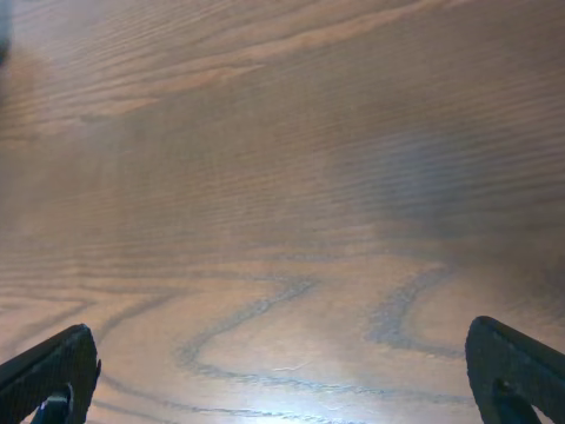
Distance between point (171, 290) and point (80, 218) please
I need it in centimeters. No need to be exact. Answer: 13 cm
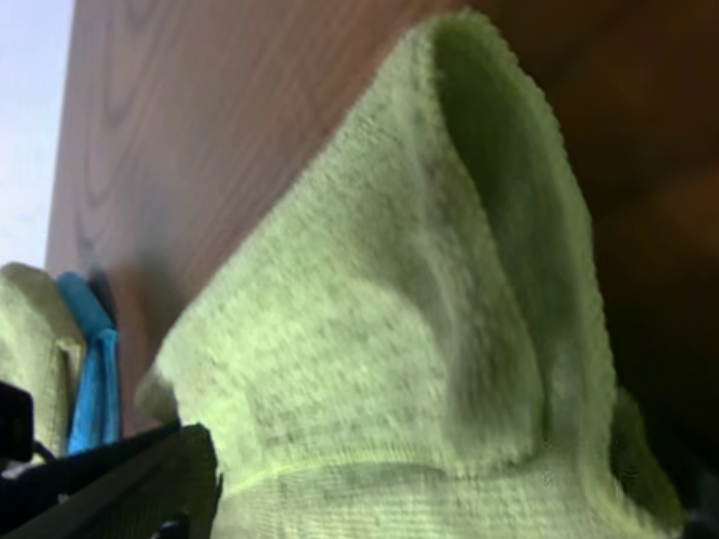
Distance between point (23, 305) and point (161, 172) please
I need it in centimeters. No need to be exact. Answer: 24 cm
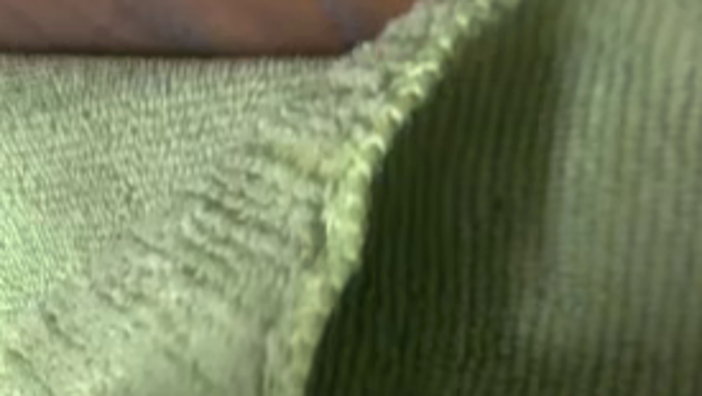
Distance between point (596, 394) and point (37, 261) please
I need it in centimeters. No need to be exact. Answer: 8 cm
